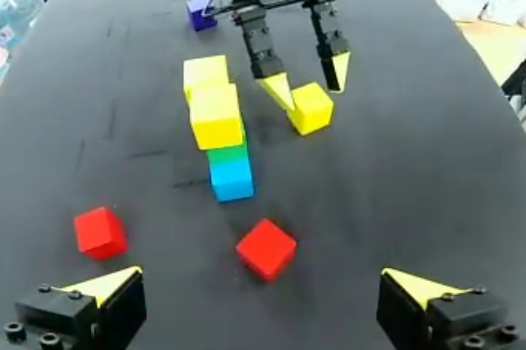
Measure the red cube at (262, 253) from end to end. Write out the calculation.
Actual size ~ 3.3 cm
Edge pixels: (251, 267), (283, 231)
Apparent size = sqrt((283 - 251)**2 + (267 - 231)**2) = 48 px
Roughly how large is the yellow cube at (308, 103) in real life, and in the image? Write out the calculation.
Actual size ~ 4.2 cm
Edge pixels: (301, 86), (319, 129)
Apparent size = sqrt((319 - 301)**2 + (129 - 86)**2) = 47 px
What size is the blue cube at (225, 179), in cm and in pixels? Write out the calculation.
Actual size ~ 3.0 cm
Edge pixels: (211, 182), (251, 175)
Apparent size = sqrt((251 - 211)**2 + (182 - 175)**2) = 41 px
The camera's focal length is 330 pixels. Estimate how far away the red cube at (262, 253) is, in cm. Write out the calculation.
Depth = focal length * actual size / apparent size = 330 * 3.3 / 48 = 22.7 cm
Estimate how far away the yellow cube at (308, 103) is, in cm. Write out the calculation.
Depth = focal length * actual size / apparent size = 330 * 4.2 / 47 = 29.5 cm
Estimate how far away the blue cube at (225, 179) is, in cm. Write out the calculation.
Depth = focal length * actual size / apparent size = 330 * 3.0 / 41 = 24.1 cm
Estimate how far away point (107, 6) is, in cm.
44.1
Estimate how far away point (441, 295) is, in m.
0.076
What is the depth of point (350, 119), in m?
0.306
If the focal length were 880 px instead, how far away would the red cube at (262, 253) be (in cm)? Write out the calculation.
Depth = focal length * actual size / apparent size = 880 * 3.3 / 48 = 60.5 cm
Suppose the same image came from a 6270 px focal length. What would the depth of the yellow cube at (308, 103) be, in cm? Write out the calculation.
Depth = focal length * actual size / apparent size = 6270 * 4.2 / 47 = 560.3 cm
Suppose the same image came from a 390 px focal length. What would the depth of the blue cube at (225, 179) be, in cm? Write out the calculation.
Depth = focal length * actual size / apparent size = 390 * 3.0 / 41 = 28.5 cm
